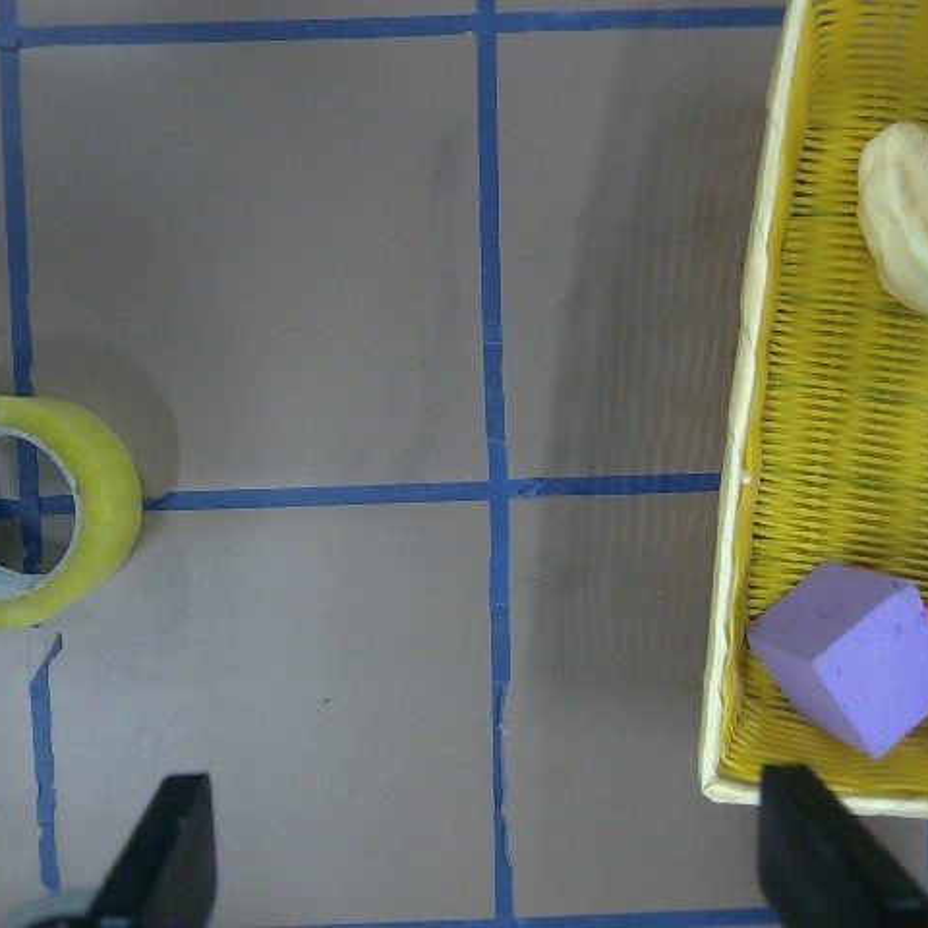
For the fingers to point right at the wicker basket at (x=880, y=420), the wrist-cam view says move up.
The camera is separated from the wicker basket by 0.47m.
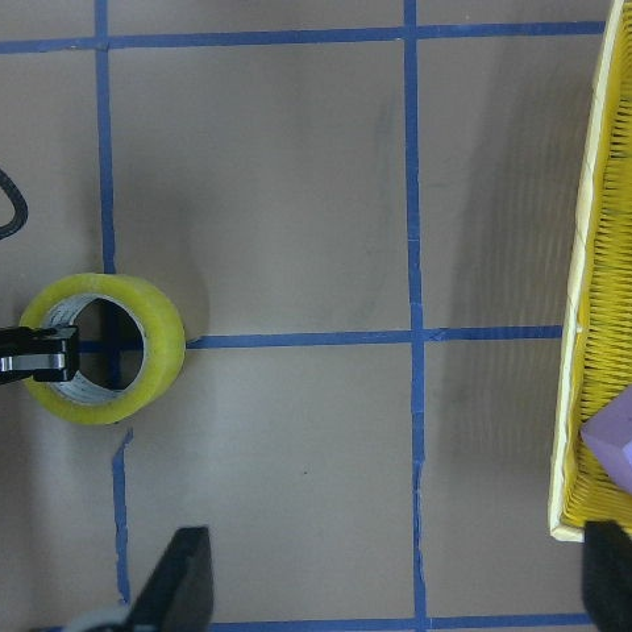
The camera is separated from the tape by 0.45m.
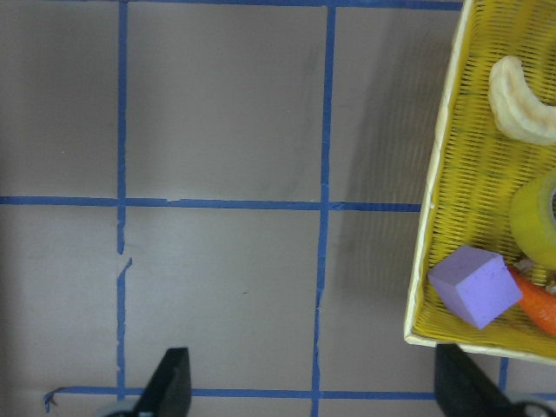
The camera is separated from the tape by 0.43m.
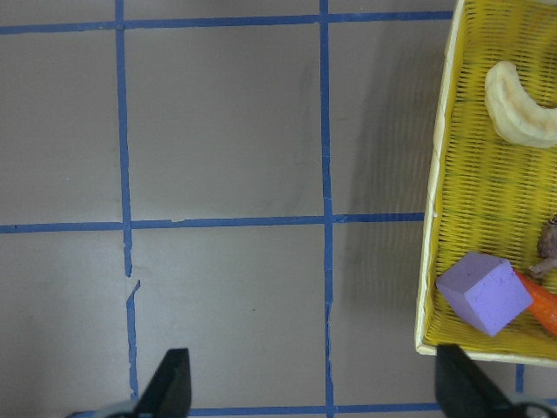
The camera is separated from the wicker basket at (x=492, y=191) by 0.48m.
